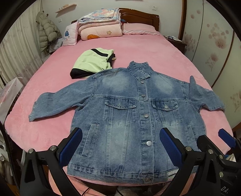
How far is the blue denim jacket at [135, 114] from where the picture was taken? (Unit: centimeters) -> Approximately 34.1 centimeters.
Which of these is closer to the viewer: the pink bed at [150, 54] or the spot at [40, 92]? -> The spot at [40, 92], it seems.
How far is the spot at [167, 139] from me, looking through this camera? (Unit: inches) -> About 3.4 inches.
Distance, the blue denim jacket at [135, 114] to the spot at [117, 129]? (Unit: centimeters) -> roughly 9.1 centimeters
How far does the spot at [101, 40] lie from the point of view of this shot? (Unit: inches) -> The spot at [101, 40] sits about 39.7 inches away.
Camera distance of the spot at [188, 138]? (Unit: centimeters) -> I'd say 25.5 centimeters.
